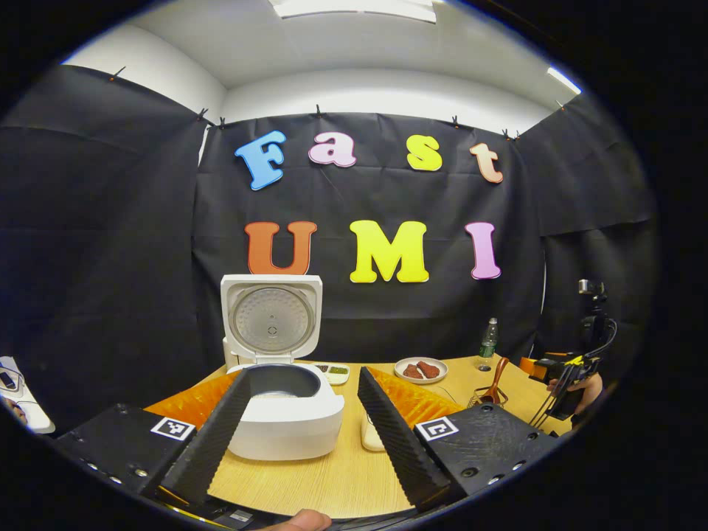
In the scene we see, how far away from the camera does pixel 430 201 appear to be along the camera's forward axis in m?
0.95

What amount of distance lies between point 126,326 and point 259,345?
1.836 feet

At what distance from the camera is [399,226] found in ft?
3.11

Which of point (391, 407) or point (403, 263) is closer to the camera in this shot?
point (391, 407)

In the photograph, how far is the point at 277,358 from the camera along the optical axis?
501mm

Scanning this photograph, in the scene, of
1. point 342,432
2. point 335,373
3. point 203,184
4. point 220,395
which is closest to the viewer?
point 220,395

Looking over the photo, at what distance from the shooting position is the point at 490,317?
2.977 feet

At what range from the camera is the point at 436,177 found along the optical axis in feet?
3.12

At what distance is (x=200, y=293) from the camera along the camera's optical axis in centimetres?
83.5

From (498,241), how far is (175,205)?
138.5 cm

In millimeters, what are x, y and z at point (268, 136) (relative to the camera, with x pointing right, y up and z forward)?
(-375, 702, 906)

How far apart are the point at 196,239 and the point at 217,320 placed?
0.41 m

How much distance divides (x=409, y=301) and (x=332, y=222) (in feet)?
1.55

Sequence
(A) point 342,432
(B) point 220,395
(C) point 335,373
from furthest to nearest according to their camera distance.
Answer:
(C) point 335,373, (A) point 342,432, (B) point 220,395

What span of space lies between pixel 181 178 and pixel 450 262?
121.6 centimetres

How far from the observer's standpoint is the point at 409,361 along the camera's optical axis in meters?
0.78

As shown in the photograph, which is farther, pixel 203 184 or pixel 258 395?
pixel 203 184

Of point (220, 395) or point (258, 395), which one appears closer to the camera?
point (220, 395)

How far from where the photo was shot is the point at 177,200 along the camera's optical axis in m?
0.73

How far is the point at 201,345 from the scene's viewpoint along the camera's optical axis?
0.81 metres

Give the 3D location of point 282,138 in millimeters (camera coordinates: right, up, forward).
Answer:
(-307, 683, 915)

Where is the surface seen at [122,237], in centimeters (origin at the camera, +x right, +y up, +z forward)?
(-78.1, 12.1, 50.3)

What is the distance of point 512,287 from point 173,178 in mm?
1550
